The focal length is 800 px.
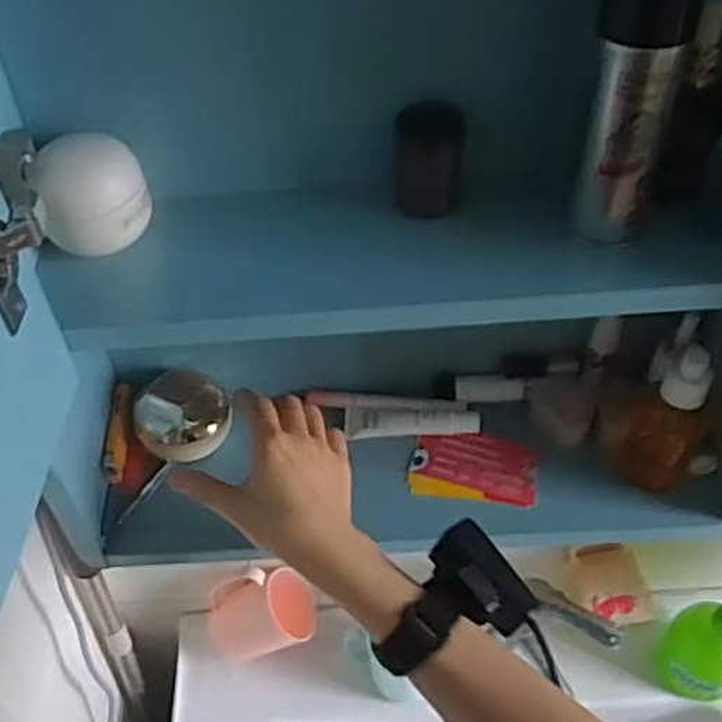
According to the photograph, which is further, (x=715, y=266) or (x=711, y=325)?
(x=711, y=325)

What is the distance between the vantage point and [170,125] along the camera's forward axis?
50.9cm

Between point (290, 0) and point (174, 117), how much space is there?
0.106 m

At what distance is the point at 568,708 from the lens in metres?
0.428

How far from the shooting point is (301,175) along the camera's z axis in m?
0.518

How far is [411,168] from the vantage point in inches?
18.59

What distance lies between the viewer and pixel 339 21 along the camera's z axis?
52.3cm

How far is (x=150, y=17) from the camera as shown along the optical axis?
505 mm

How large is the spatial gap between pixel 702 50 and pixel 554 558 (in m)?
0.548

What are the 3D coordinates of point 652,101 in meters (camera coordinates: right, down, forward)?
(0.140, -0.126, 0.401)

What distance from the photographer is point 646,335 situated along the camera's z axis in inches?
24.40

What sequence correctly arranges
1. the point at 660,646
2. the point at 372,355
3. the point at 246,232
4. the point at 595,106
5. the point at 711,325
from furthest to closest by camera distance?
the point at 660,646
the point at 372,355
the point at 711,325
the point at 246,232
the point at 595,106

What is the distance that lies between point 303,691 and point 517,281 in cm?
60.1

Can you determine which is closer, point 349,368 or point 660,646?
point 349,368

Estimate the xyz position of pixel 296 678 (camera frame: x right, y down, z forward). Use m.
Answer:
(-0.073, 0.359, 0.886)

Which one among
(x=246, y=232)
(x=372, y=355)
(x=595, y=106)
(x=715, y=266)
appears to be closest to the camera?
(x=595, y=106)

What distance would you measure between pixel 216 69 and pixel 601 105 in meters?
0.245

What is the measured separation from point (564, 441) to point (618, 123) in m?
0.266

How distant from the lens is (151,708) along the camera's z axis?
0.967 m

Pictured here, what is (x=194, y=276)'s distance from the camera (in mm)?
510

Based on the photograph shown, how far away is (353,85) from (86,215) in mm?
194

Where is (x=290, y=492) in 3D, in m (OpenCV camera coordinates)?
(-0.044, 0.081, 0.487)

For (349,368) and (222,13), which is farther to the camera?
(349,368)
